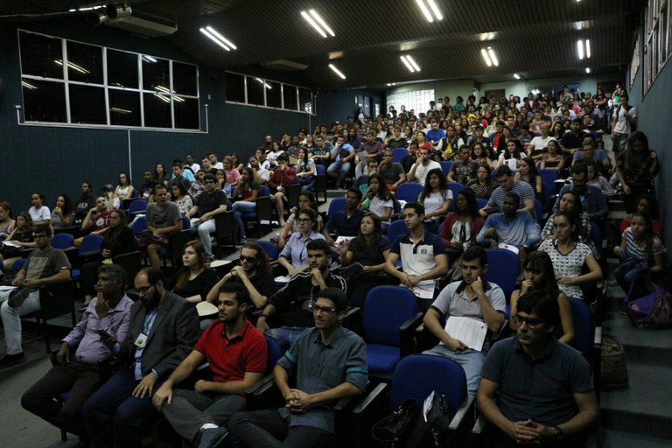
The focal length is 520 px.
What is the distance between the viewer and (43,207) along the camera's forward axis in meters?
7.45

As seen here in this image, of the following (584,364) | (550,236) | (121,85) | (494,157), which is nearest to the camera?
(584,364)

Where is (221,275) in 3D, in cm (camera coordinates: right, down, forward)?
(-107, 48, 488)

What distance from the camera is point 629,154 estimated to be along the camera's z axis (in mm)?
5285

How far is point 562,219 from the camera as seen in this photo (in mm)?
3664

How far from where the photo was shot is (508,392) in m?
2.40

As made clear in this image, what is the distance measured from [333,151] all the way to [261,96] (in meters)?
5.31

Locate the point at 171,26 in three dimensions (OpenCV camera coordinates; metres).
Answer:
(-3.22, -3.85, 10.20)

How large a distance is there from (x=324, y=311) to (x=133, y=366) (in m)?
1.33

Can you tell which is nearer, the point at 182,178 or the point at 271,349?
the point at 271,349

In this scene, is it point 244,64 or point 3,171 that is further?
point 244,64

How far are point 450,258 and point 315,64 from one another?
11943 millimetres

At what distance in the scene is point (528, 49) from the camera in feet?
44.9

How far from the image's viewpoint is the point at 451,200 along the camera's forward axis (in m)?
5.85

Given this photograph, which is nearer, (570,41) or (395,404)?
(395,404)

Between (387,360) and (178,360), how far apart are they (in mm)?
1247

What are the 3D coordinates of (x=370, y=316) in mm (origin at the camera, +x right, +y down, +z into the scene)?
(230, 615, 3479)

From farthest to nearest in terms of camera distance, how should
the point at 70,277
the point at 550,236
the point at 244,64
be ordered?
the point at 244,64 > the point at 70,277 > the point at 550,236

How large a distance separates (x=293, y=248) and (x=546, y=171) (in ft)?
13.3

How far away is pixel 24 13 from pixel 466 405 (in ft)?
28.5

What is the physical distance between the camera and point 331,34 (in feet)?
35.9

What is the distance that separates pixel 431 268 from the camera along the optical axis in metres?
4.18

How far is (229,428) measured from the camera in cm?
258
